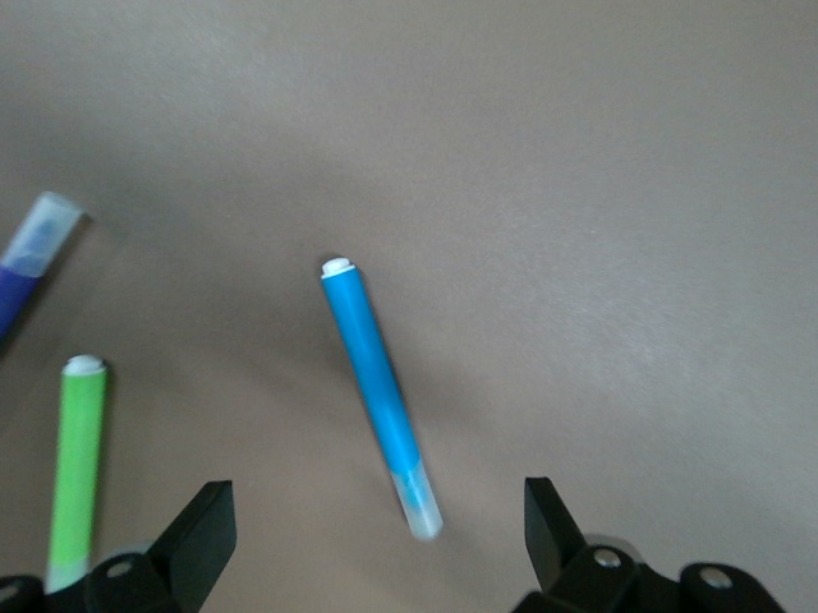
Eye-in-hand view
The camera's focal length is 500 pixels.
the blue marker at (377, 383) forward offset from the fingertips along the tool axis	53 mm
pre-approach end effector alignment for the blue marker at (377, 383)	4 mm left, 21 mm up
